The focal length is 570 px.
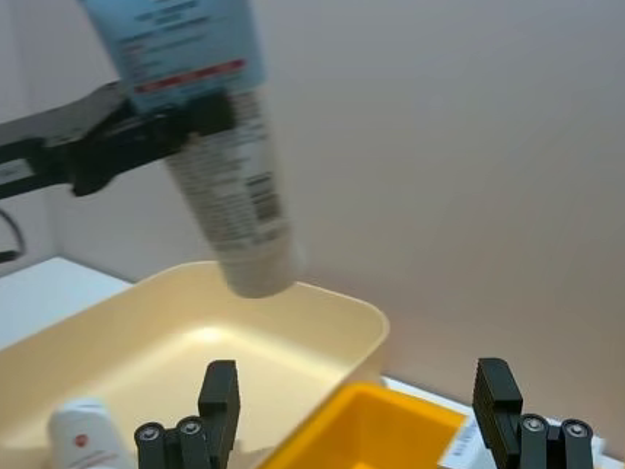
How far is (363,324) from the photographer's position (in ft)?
1.704

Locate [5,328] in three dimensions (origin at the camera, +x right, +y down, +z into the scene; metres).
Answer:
(-0.350, 0.107, 0.649)

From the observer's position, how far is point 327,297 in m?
0.543

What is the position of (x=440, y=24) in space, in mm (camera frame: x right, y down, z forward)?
(94, -153, 423)

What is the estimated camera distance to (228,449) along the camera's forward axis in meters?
0.151

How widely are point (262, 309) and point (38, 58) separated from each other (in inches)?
17.04

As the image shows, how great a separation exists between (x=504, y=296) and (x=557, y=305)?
1.60 inches

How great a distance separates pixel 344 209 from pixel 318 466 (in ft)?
0.763

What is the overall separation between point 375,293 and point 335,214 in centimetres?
8.2

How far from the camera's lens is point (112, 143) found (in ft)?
0.824

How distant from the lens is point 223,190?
28.6 centimetres

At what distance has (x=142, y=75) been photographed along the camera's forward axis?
10.23 inches

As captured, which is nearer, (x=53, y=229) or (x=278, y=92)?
(x=278, y=92)

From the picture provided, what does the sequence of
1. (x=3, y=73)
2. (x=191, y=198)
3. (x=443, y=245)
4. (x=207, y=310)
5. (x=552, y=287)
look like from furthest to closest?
(x=3, y=73) > (x=207, y=310) > (x=443, y=245) > (x=552, y=287) > (x=191, y=198)

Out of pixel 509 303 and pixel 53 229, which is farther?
pixel 53 229

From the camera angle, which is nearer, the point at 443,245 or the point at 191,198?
the point at 191,198

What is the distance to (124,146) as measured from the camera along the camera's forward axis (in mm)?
253

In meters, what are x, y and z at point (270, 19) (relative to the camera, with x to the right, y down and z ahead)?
(-0.037, -0.187, 0.508)

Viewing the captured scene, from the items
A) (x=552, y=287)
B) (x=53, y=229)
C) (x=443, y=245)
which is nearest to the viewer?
(x=552, y=287)

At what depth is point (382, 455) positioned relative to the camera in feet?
1.360

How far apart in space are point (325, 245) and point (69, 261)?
1.403 ft

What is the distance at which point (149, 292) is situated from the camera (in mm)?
576

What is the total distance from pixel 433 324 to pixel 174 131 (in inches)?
12.63
